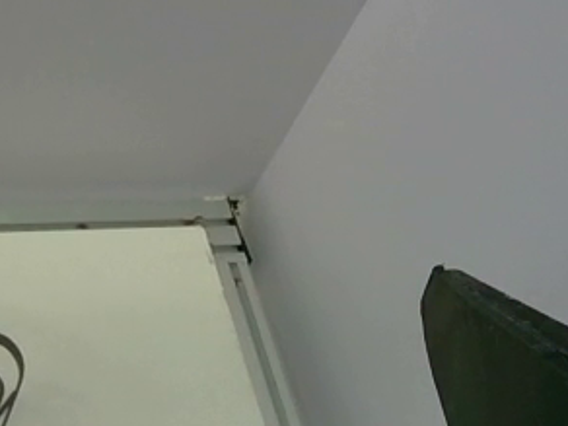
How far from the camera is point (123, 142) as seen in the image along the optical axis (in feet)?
2.005

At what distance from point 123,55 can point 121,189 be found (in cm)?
15.9

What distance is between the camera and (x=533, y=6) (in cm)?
45.7

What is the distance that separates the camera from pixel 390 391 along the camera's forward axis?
1.867ft

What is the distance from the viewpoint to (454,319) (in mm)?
136

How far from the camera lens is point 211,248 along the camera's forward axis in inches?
26.81

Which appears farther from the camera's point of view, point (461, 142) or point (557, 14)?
point (461, 142)

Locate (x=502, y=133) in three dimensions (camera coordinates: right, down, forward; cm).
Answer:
(13.1, -4.9, 48.0)

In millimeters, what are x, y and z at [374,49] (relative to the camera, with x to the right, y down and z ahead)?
(66, -122, 575)

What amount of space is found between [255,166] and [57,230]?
190mm

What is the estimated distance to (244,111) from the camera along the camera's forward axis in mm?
634

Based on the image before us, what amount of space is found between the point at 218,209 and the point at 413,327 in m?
0.236

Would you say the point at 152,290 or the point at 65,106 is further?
the point at 152,290

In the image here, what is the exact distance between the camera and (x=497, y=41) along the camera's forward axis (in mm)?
481

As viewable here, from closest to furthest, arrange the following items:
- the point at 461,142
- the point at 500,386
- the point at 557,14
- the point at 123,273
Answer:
the point at 500,386 < the point at 557,14 < the point at 461,142 < the point at 123,273

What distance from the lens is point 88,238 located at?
62.7 centimetres

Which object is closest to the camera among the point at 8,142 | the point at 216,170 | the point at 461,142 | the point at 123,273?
the point at 461,142

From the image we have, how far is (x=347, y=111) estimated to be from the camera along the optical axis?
60.4 centimetres

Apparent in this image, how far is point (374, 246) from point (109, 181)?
230 millimetres

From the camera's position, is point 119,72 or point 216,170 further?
point 216,170

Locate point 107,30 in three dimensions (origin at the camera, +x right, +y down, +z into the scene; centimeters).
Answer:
(-12.1, -12.5, 51.1)

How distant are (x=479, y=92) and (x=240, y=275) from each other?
11.08 inches

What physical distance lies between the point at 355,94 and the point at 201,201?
18.7cm
